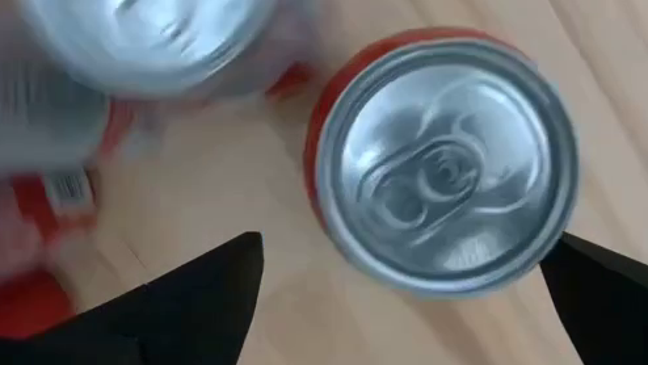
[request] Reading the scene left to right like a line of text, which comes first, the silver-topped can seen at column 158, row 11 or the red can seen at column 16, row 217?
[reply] the red can
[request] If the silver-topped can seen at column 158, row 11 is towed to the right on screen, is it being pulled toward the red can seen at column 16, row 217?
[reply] no
